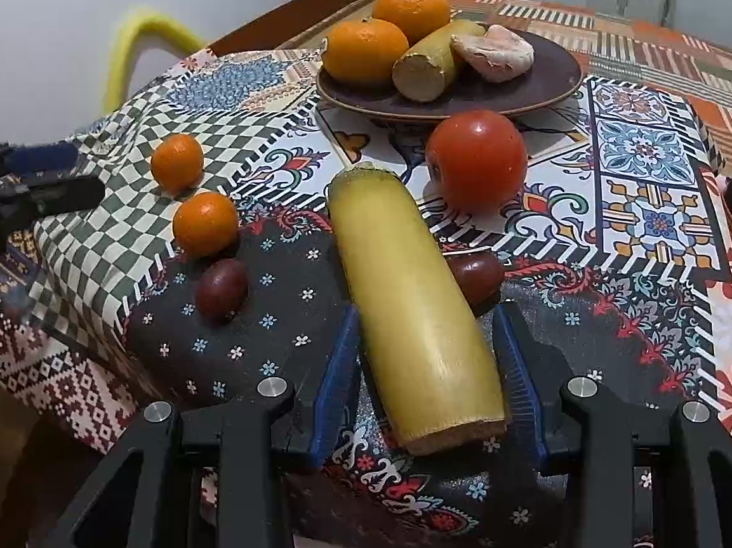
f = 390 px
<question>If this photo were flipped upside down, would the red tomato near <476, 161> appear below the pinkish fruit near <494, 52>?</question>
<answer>no</answer>
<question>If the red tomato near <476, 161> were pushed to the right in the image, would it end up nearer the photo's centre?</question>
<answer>no</answer>
